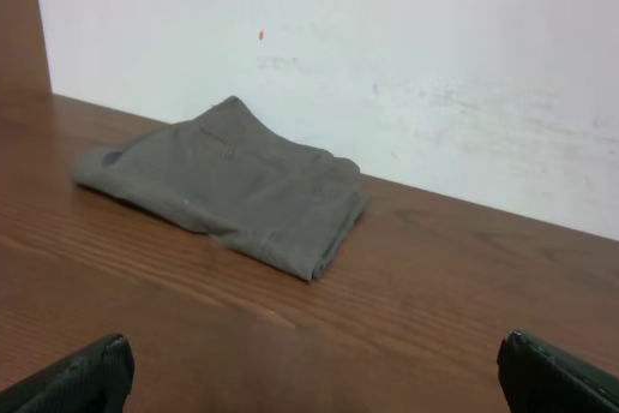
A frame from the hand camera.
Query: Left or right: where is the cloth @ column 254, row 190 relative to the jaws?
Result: Left.
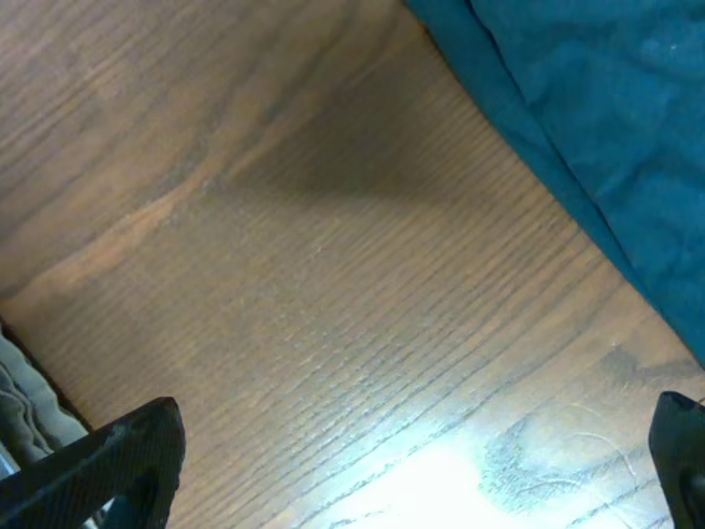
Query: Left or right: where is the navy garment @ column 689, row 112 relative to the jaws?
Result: Right.
